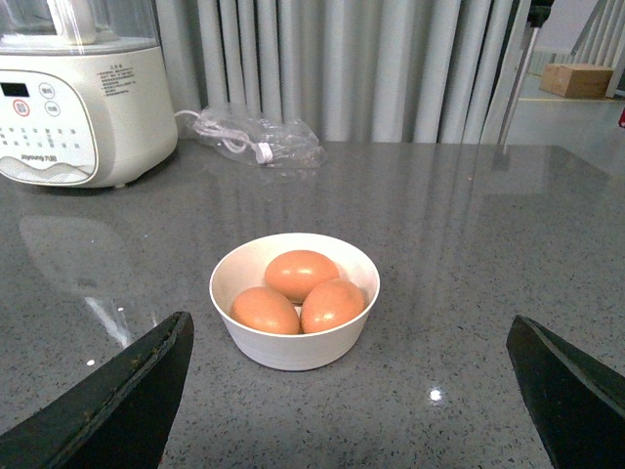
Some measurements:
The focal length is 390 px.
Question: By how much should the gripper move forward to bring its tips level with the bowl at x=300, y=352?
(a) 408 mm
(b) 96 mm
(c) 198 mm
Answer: (b) 96 mm

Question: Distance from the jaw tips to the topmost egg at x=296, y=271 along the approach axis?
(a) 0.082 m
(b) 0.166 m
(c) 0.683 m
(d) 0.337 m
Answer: (b) 0.166 m

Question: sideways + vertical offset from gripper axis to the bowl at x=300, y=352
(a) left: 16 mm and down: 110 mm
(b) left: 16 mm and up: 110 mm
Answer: (a) left: 16 mm and down: 110 mm

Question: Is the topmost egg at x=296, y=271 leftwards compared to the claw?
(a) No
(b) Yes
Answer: (b) Yes

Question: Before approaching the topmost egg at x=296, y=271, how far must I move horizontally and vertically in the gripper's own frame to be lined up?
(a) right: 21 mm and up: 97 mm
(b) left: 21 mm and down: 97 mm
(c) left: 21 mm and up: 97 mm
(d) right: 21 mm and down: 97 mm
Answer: (b) left: 21 mm and down: 97 mm

